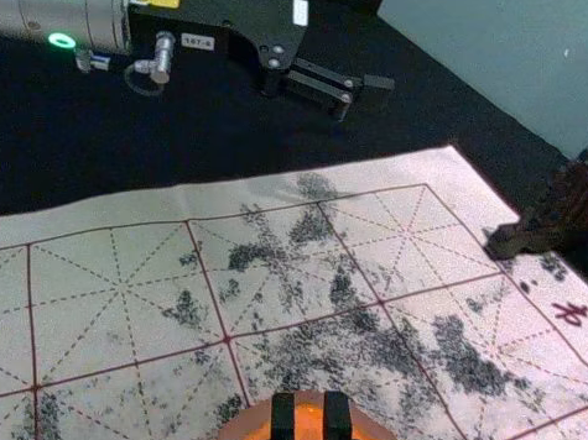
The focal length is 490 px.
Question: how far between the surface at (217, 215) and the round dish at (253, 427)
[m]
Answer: 0.161 m.

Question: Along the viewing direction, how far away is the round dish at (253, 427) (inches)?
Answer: 8.5 in.

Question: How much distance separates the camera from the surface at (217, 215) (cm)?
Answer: 33.9 cm.

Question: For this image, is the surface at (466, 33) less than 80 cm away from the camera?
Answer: Yes.

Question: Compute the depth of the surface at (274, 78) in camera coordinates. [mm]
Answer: 264 mm.

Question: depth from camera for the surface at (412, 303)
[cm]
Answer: 30.1 cm.

